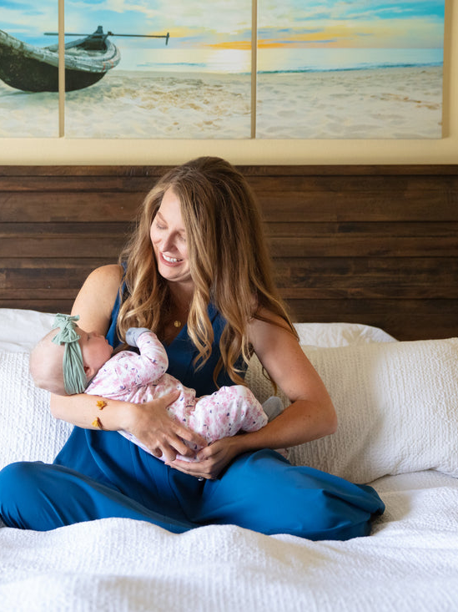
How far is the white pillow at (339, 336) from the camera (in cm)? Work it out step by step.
Edges: (298, 336), (391, 336)
Physical size: about 28.3 cm
Size in the image = 391 - 298 = 93 px
Focal length: about 720 px
Distance from the camera = focal length * physical size / size in the image = 720 * 28.3 / 93 = 219.1 cm
